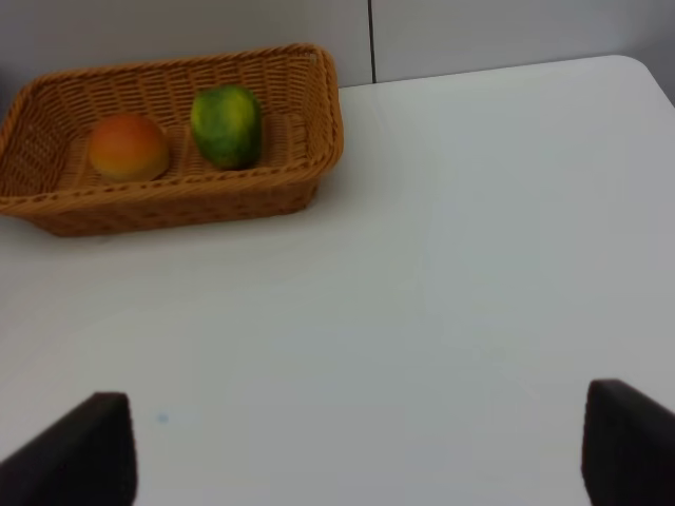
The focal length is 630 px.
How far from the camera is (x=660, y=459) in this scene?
93 millimetres

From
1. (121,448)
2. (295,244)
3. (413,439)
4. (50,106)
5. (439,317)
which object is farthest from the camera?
(50,106)

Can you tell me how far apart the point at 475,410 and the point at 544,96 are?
369mm

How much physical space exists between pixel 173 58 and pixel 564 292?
439 mm

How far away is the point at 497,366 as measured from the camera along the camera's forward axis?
0.427 m

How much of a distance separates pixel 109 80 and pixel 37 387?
30.5 cm

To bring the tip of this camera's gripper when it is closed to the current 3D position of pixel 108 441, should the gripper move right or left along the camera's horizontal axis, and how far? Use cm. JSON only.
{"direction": "left", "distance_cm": 4.3}

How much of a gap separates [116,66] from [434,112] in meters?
0.310

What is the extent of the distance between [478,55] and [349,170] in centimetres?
20.5

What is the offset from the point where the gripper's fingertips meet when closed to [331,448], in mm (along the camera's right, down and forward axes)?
(-7, 89, 279)

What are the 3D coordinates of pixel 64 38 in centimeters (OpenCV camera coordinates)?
(-26.3, -21.2, 62.2)

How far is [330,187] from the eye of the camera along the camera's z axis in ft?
1.886

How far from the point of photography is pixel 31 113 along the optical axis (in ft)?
1.937

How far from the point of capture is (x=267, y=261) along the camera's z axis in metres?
0.517

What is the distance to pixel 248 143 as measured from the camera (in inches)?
21.65

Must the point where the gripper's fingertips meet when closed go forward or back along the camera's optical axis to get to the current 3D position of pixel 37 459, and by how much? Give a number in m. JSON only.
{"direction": "back", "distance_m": 0.027}

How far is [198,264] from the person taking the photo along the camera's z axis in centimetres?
52.3

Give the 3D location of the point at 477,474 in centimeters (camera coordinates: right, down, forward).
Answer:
(8.3, 12.8, 37.8)

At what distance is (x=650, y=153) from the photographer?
563 millimetres

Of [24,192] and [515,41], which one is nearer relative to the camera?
[24,192]

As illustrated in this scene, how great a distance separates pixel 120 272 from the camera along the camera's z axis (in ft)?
1.723

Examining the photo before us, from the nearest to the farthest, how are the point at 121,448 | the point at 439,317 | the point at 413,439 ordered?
the point at 121,448 < the point at 413,439 < the point at 439,317

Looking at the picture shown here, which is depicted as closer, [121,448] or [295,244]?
[121,448]

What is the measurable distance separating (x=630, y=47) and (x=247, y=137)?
42.4 centimetres

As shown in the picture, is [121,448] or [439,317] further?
[439,317]

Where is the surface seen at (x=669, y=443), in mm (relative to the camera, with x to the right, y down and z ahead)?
(48, 27, 92)

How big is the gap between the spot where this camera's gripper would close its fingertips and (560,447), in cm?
30.6
